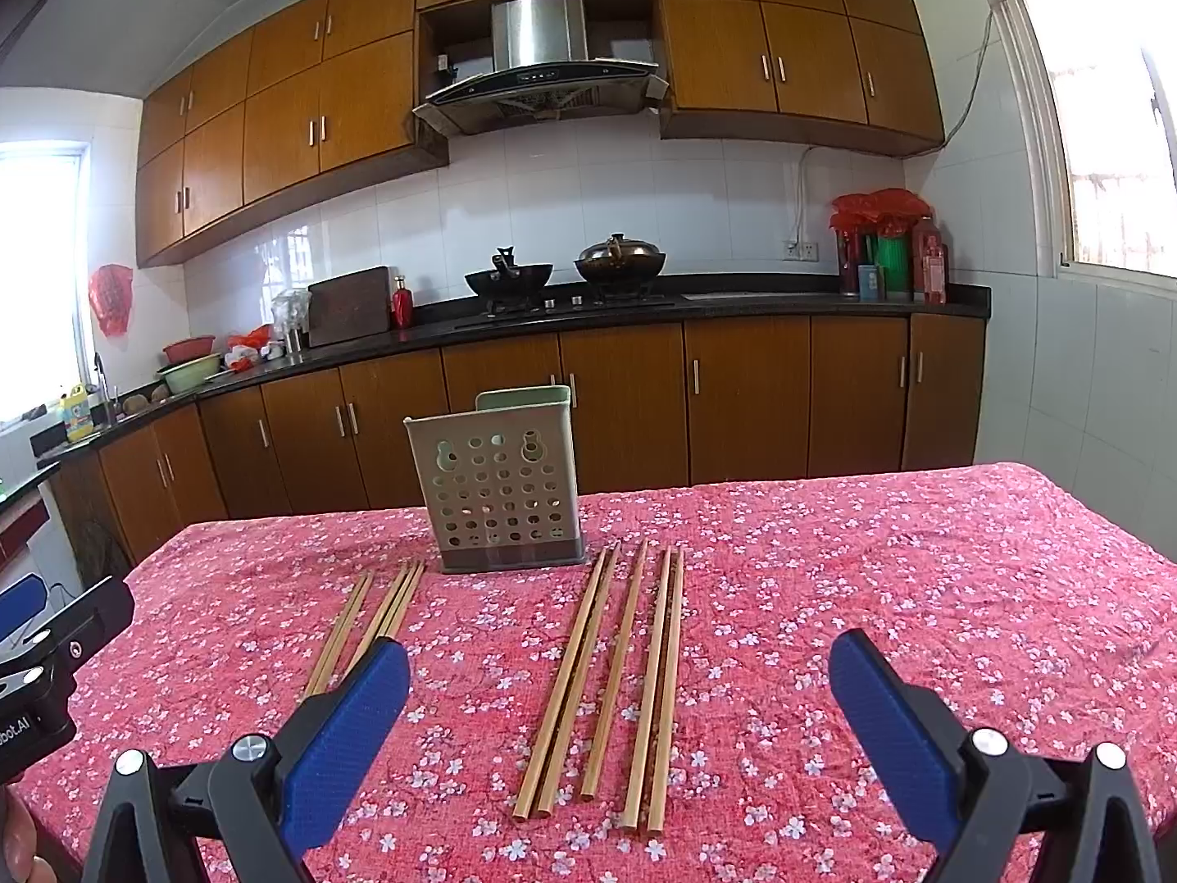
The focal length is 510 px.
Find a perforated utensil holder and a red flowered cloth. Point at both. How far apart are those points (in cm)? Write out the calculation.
Perforated utensil holder: pixel (496, 468), depth ≈ 39.8 cm
Red flowered cloth: pixel (1042, 620), depth ≈ 28.2 cm
Gap across the image ≈ 44.4 cm
Depth gap = 39.8 − 28.2 = 11.6 cm
Total distance = √(gap across the image² + depth gap²) = √(44.4² + 11.6²) = 45.9 cm
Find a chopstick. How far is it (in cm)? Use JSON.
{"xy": [637, 568], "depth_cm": 41.4}
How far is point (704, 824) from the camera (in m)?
0.203
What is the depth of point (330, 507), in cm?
171.6
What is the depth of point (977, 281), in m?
1.468
